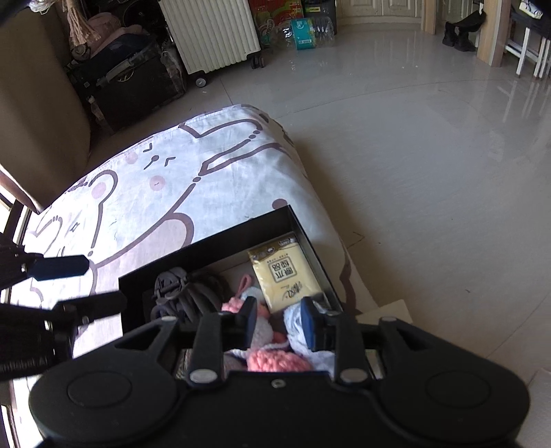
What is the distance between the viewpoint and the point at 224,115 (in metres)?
0.468

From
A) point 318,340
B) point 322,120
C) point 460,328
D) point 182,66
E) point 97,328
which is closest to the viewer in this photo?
point 318,340

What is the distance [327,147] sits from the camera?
626mm

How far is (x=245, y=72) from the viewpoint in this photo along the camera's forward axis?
0.979 m

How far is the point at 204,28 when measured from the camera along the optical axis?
0.767 m

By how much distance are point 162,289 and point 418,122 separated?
0.777 m

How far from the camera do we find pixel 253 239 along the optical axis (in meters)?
0.269

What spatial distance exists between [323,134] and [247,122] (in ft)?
0.943

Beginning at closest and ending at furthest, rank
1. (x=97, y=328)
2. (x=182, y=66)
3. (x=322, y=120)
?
(x=97, y=328) → (x=322, y=120) → (x=182, y=66)

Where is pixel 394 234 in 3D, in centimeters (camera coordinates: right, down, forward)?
(22.5, -0.9, 47.3)

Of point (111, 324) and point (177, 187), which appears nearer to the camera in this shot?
point (111, 324)

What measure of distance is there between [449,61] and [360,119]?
888 millimetres

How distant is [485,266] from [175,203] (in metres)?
0.589

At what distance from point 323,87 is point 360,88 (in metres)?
0.133

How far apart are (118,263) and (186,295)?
185 millimetres

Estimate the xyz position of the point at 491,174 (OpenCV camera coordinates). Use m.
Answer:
(0.566, -0.174, 0.499)

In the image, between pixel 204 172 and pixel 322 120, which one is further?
pixel 322 120

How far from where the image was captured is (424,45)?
0.996 meters

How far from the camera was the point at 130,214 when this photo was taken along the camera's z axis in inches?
14.97

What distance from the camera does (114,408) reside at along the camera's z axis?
1.49 inches

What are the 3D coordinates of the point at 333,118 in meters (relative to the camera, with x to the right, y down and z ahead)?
(0.158, -0.360, 0.691)

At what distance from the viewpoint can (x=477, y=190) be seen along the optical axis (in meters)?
0.484
